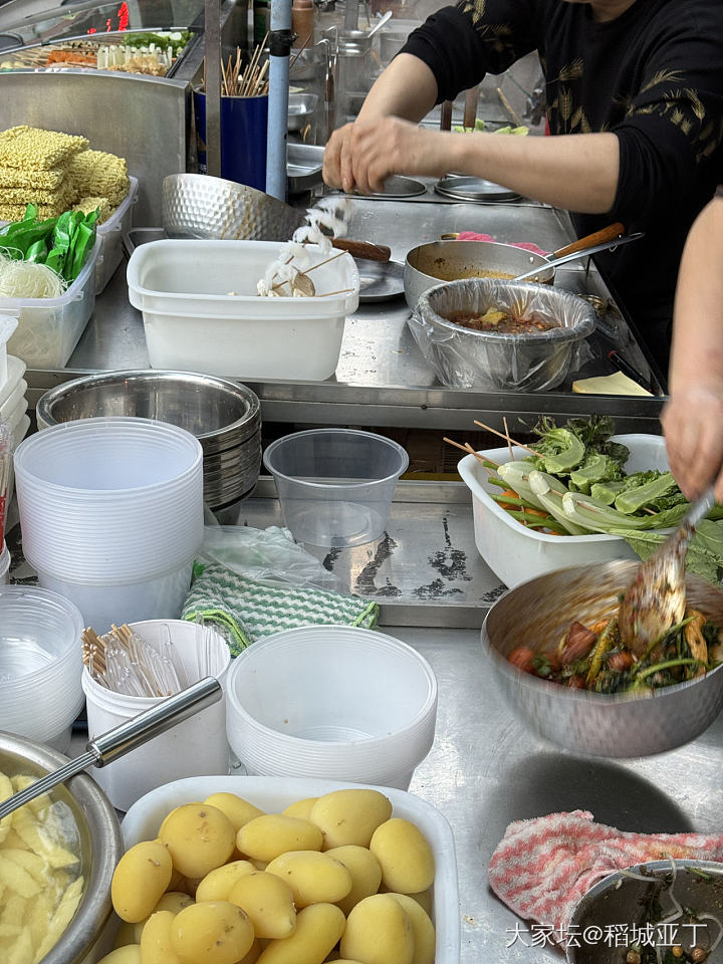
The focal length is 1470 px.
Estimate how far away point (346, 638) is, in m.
1.204
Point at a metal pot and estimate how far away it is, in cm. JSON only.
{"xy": [466, 263], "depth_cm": 198.1}
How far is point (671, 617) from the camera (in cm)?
119.8
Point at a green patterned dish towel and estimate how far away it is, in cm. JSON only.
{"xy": [267, 608], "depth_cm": 133.3}
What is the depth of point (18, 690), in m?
1.143
